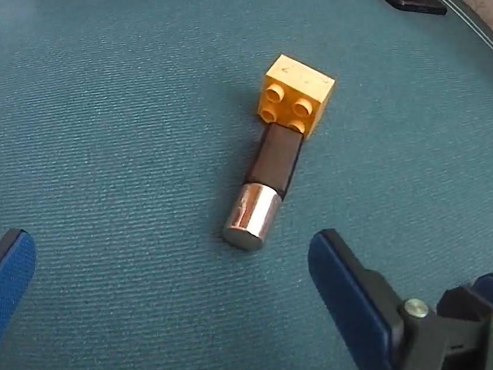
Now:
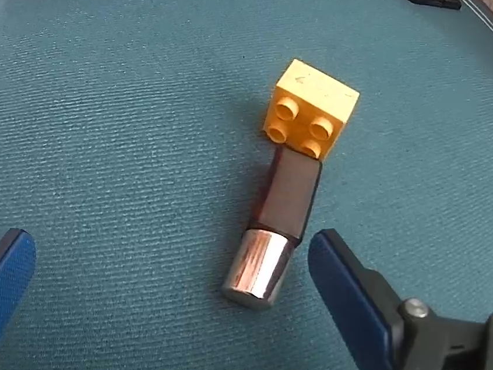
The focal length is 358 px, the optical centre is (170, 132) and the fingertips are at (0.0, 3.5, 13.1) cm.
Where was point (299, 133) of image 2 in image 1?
[286, 114]
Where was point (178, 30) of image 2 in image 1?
[187, 34]
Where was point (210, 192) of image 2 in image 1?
[214, 160]
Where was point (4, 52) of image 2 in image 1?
[22, 56]
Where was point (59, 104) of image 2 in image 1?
[77, 98]
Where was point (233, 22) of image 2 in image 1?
[235, 28]
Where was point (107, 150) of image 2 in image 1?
[128, 130]
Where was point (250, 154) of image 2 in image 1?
[247, 132]
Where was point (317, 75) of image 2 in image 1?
[299, 66]
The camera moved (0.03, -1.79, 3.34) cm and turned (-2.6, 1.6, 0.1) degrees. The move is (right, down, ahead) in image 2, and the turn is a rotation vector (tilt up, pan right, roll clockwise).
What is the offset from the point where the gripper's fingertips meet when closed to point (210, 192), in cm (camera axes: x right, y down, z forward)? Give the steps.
Same point in image 1: (214, 160)
Lens distortion: small
Corrected for the turn = (214, 160) rotated by (2.6, -1.6, -0.1) degrees = (204, 144)
Disparity in y = 144 - 192 = -48 px
Pixels from centre = 144 - 132 = 12 px
Depth = (focal length * move down - pixels from centre * move ahead) / disparity = (358 * (-1.79) - 12 * 3.34) / (-48) = (-640.82 - 40.08) / (-48) = -680.9 / (-48) = 14.2 cm
Right of the camera = (x - centre x) * depth / focal length = (210 - 170) * 14.2 / 358 = 1.6 cm
Down from the camera = (y - centre y) * depth / focal length = (192 - 132) * 14.2 / 358 = 2.4 cm
From the fingertips = (right, down, depth) - fingertips = (1.6, 2.4, 14.2) - (0.0, 3.5, 13.1) = (1.6, -1.1, 1.1) cm
Would closing now pinch that exact spot? maybe
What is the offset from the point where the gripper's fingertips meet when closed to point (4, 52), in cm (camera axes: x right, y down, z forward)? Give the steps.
Same point in image 1: (22, 56)
Lens distortion: too large to triangulate
Depth ≈ 20.0 cm
Right of the camera ≈ -10.2 cm
Down from the camera ≈ -5.0 cm
From the fingertips = (right, down, depth) - fingertips = (-10.2, -5.0, 20.0) - (0.0, 3.5, 13.1) = (-10.2, -8.5, 6.9) cm
Would closing now pinch that exact spot? no
